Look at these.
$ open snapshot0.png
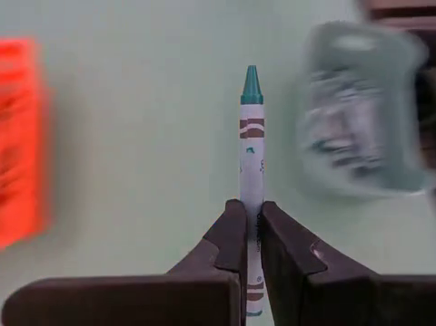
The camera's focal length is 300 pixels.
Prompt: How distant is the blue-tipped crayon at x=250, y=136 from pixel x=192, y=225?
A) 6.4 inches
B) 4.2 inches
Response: A)

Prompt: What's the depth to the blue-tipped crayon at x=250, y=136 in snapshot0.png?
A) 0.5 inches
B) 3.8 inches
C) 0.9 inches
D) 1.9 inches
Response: B)

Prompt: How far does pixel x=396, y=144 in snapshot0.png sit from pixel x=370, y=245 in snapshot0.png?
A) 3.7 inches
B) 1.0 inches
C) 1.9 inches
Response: A)

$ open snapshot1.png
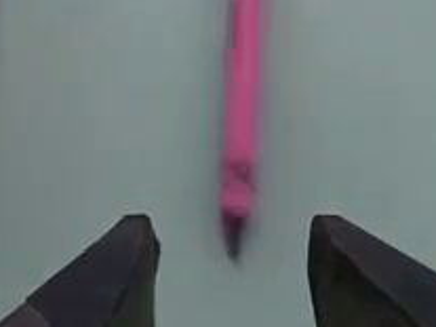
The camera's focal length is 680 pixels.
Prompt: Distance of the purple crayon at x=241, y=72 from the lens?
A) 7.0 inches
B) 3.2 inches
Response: A)

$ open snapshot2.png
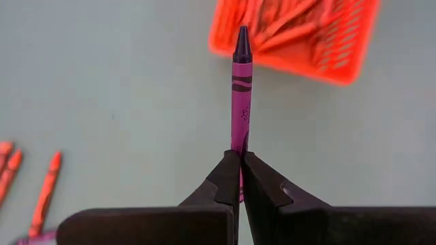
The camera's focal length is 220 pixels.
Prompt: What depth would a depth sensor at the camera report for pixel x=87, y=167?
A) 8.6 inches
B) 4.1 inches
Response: A)

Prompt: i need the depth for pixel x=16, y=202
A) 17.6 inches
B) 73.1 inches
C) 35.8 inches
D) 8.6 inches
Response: D)

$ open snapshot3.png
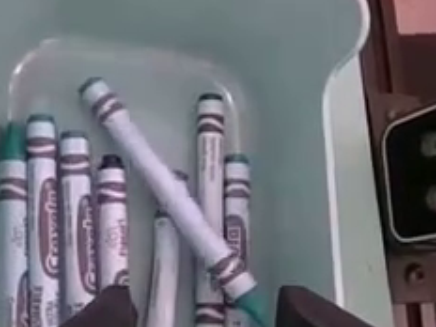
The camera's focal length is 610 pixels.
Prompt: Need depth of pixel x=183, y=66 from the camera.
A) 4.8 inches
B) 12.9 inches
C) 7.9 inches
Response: C)

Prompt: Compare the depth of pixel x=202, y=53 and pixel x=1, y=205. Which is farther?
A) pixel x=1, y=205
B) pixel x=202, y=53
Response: B)

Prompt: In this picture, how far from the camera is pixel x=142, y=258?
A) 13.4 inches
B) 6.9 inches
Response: B)

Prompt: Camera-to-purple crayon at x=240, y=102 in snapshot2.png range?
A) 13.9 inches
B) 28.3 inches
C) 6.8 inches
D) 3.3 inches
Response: D)

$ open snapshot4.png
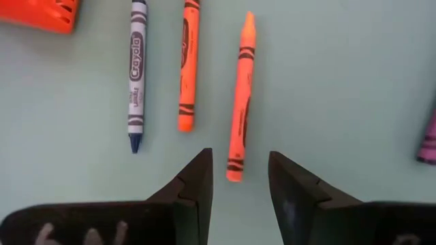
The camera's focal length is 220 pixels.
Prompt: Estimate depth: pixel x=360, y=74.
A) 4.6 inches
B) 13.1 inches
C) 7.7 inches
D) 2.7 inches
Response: A)

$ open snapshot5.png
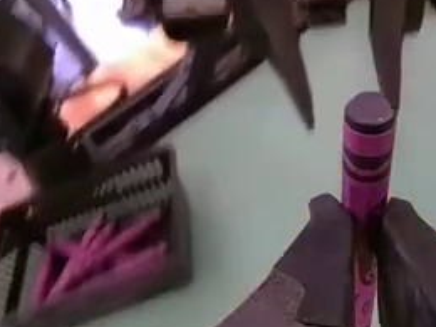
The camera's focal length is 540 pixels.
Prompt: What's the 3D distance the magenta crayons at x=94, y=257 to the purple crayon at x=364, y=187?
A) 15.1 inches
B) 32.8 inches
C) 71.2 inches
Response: A)

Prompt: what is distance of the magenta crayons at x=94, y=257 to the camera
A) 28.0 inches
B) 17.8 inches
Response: B)

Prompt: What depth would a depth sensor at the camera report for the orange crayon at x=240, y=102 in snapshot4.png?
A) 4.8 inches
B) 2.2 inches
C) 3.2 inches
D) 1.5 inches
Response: A)

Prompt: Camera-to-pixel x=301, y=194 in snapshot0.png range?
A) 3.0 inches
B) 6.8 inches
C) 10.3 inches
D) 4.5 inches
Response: C)

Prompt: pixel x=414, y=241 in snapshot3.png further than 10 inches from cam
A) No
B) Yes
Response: A)

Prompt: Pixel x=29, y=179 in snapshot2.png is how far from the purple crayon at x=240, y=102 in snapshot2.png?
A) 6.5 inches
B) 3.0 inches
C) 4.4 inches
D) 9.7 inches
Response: D)

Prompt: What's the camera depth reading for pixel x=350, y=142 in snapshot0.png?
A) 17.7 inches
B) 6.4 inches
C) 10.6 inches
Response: C)

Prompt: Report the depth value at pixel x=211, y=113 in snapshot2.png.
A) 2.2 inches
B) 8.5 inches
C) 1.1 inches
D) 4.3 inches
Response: B)

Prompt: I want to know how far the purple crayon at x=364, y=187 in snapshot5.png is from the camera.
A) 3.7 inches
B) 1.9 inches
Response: A)

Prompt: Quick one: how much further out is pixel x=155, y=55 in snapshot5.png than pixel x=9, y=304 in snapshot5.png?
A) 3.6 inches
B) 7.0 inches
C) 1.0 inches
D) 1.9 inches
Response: B)

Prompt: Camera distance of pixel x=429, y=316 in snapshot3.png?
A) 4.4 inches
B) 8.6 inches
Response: B)

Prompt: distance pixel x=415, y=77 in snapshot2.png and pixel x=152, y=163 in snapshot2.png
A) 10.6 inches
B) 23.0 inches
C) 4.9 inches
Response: A)

